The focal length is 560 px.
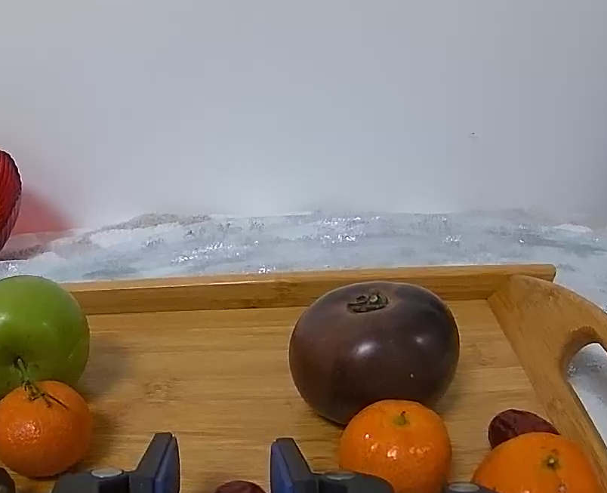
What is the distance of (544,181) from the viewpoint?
0.621 meters

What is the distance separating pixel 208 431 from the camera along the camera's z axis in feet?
0.704

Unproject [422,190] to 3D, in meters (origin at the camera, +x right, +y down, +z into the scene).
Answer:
(0.134, -0.064, 0.625)

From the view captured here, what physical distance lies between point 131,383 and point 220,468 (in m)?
0.074

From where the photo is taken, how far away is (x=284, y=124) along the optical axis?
598 mm

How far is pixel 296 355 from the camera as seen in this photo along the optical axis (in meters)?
0.216

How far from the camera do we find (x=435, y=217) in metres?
0.520

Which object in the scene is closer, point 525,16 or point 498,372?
point 498,372

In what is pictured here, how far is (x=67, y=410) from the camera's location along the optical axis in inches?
7.36

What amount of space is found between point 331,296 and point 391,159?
0.413 metres

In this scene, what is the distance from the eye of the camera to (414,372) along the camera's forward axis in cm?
19.2

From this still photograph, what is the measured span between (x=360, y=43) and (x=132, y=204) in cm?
31.1

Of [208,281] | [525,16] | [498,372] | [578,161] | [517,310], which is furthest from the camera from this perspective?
[578,161]

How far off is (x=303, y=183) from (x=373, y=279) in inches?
12.83

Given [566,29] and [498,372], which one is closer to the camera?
[498,372]

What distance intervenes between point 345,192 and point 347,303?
0.417 m

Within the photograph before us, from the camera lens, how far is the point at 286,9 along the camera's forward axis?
21.92 inches

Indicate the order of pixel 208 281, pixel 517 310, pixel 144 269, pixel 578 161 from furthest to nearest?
pixel 578 161 → pixel 144 269 → pixel 208 281 → pixel 517 310

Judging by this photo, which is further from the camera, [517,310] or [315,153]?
[315,153]

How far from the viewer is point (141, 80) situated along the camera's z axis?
0.576 m

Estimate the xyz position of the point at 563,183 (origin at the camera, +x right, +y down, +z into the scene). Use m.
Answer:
(0.313, -0.081, 0.622)

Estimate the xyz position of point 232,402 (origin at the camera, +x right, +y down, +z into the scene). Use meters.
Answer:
(-0.030, 0.067, 0.233)

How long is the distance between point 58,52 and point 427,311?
532mm
